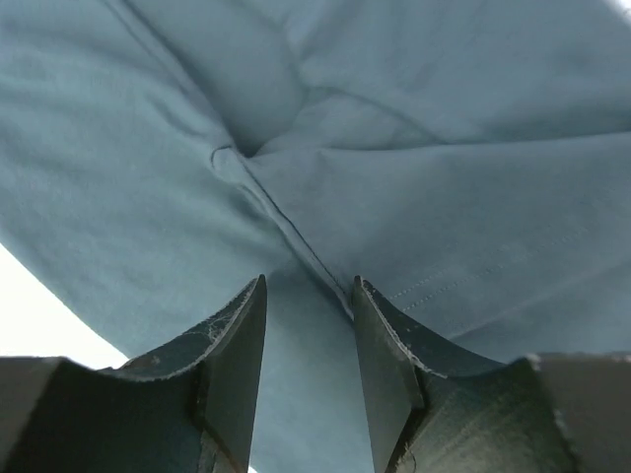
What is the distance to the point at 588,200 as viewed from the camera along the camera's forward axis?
0.497ft

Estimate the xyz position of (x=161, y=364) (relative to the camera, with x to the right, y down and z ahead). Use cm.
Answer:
(-2.9, 2.4, 7.2)

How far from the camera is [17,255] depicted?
7.21 inches

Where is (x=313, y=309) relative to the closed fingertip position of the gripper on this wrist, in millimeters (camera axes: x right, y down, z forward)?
(2, 10, 13)

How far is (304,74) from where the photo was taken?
15.9 centimetres

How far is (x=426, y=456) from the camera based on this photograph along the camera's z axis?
63 millimetres

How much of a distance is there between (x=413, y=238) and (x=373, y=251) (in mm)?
17

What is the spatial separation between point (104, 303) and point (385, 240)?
0.13 metres

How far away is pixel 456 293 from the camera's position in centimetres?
15.6

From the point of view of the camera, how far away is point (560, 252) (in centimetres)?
15.4

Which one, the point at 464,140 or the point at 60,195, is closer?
the point at 464,140

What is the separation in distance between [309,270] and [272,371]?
0.153 feet

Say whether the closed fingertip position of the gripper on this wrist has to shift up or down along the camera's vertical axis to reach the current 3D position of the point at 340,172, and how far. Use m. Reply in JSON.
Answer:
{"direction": "up", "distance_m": 0.047}

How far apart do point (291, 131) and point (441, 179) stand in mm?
65

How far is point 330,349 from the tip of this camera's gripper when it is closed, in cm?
2.9

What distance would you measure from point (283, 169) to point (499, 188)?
8.8 centimetres

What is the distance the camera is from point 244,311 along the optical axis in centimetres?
10.8

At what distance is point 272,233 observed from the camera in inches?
6.39

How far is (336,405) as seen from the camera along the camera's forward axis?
16.0 centimetres

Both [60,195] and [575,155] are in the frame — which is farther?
[60,195]

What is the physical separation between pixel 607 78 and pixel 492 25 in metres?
0.05

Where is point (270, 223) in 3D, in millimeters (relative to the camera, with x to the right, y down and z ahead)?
(-18, -6, 163)

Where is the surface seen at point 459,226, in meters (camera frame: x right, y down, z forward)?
(0.060, -0.005, 0.157)

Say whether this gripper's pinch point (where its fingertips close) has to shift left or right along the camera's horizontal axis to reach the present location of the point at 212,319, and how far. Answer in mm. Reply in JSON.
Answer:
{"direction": "left", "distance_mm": 25}
